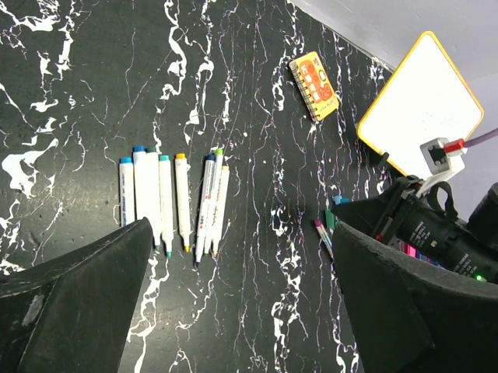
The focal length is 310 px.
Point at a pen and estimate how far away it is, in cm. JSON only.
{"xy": [210, 159], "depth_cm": 37.3}
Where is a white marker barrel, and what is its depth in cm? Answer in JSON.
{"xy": [165, 163], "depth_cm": 33.4}
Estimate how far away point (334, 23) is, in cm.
57.9
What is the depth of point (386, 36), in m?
0.631
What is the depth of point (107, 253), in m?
0.102
